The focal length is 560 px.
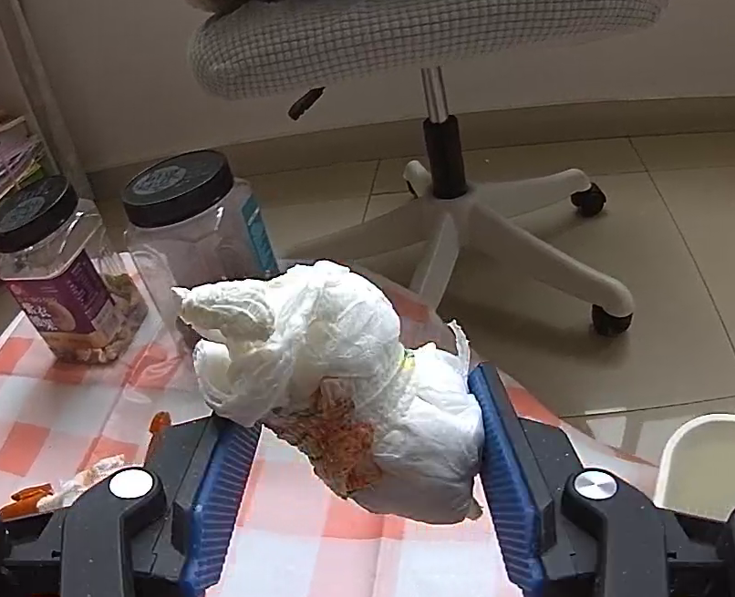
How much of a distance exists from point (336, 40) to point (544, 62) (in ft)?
2.866

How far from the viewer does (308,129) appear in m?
1.295

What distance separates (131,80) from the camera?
4.078 ft

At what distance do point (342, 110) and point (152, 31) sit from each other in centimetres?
50.3

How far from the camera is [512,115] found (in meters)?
1.197

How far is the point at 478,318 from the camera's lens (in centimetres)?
83.4

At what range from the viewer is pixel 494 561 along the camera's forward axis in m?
0.300

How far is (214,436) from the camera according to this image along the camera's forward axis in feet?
0.312

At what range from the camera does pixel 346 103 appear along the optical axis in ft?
4.090

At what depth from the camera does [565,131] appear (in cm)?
119.4

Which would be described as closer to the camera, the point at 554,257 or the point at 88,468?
the point at 88,468

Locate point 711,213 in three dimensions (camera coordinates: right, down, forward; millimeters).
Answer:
(640, -143, 897)

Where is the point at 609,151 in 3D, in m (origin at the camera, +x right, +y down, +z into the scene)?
(0.539, -0.316, 1.136)

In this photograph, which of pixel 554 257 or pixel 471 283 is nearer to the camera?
pixel 554 257

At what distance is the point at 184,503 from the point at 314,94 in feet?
2.302

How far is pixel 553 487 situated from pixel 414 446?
0.031 meters

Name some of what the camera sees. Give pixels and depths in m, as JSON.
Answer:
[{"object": "tissue wad", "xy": [350, 403], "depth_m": 0.104}, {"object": "checked table", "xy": [332, 567], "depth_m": 0.319}]
